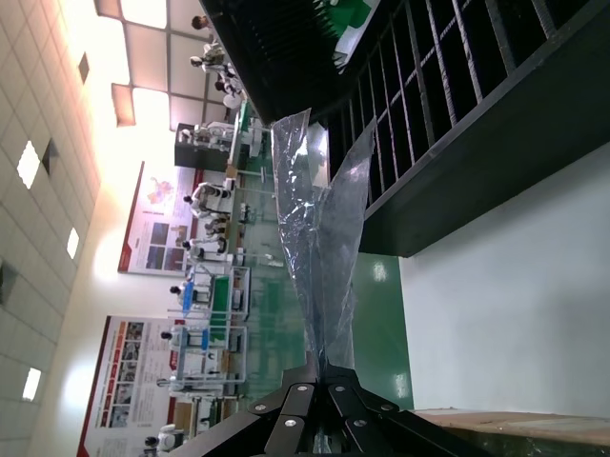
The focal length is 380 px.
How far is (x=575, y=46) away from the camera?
253mm

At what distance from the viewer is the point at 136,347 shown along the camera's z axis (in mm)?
6824

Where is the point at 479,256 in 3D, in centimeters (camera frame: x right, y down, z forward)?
(24.0, 4.0, 50.3)

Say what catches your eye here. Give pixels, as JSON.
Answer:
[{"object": "packaging", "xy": [319, 238]}]

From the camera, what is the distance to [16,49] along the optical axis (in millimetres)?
4477

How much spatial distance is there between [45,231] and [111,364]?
262.8 centimetres

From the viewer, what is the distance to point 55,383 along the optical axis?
20.901 ft

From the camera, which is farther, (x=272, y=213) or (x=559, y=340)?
(x=272, y=213)

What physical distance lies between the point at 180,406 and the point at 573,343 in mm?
6456

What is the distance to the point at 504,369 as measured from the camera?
0.440 meters

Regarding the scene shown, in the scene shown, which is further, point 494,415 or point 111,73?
point 111,73

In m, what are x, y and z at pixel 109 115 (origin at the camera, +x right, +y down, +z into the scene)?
(-4.004, -2.304, 7.691)

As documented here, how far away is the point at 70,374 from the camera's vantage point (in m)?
6.463

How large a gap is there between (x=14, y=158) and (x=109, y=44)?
10.548 ft

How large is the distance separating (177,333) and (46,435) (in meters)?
2.714

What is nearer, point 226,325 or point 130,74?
point 226,325

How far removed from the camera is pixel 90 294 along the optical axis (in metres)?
6.986

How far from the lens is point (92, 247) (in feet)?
23.893
